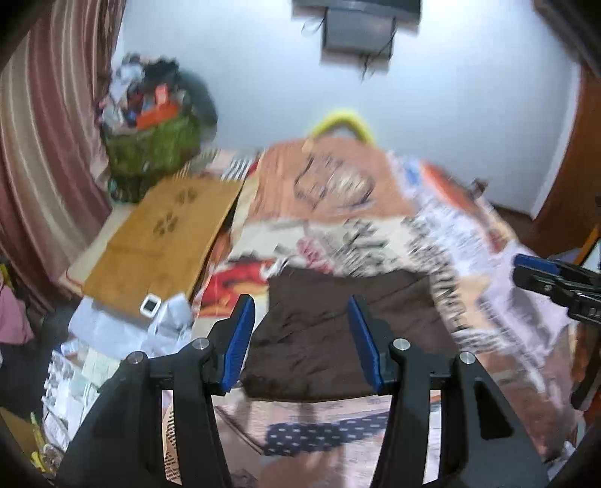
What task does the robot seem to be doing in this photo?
It seems to be handling or folding a dark brown cloth.
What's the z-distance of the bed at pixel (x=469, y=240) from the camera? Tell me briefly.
The distance from the camera to the bed at pixel (x=469, y=240) is 15.6 in.
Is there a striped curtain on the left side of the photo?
Yes, a striped curtain hangs on the left.
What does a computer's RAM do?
It temporarily holds the data and programs the computer is currently using.
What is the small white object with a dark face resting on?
The brown cardboard box
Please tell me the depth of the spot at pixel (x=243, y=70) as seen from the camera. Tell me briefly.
In this image, the depth of the spot at pixel (x=243, y=70) is roughly 43.4 in.
